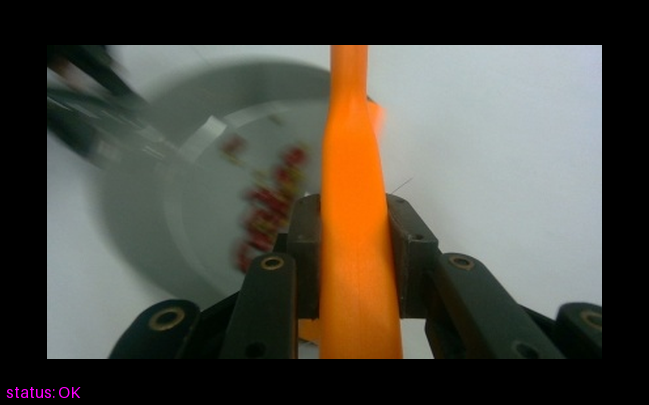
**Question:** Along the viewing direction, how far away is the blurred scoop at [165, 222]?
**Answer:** 18 centimeters

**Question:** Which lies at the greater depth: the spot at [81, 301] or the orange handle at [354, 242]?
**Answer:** the spot at [81, 301]

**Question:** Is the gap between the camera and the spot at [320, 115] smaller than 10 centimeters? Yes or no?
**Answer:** no

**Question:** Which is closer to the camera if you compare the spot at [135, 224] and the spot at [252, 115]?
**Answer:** the spot at [135, 224]

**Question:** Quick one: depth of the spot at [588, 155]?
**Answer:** 19 centimeters

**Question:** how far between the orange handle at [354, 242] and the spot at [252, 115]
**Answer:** 17 centimeters

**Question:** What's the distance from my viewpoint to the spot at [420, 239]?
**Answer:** 8 centimeters

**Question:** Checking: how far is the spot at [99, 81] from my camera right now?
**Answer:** 18 centimeters

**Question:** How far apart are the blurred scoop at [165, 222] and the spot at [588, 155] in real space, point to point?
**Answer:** 29 centimeters

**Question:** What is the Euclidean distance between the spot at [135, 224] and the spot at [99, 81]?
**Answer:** 10 centimeters

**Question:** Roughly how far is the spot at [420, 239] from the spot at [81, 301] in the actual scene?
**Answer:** 19 centimeters

